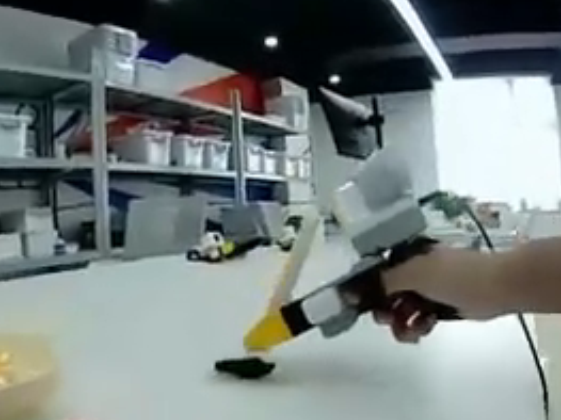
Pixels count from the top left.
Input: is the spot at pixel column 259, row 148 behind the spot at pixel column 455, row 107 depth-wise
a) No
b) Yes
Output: a
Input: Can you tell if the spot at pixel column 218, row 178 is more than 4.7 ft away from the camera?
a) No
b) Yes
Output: b
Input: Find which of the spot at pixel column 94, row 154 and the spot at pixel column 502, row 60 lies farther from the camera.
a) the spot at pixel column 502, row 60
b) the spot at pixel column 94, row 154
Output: a
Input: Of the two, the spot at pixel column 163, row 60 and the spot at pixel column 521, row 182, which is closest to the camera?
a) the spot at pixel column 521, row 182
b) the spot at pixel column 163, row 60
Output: b
